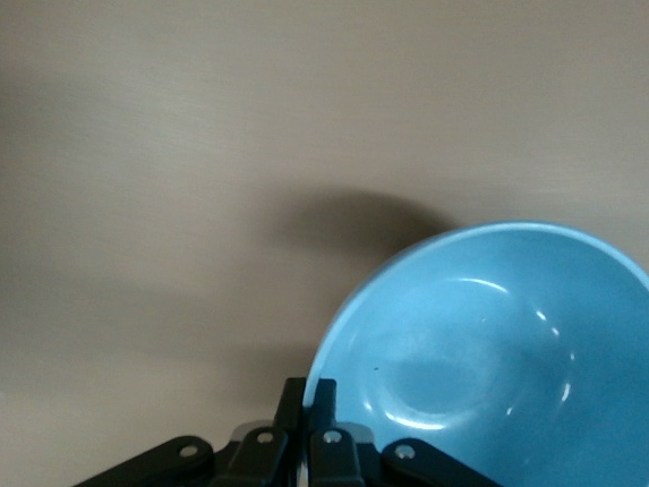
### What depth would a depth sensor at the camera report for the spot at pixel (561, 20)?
Around 18.4cm.

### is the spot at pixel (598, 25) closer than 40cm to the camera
Yes.

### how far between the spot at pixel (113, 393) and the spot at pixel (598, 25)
Around 26.9cm.

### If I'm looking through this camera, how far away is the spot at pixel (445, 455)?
Around 10.8cm.

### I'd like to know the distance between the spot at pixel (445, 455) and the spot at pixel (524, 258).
Around 8.5cm.

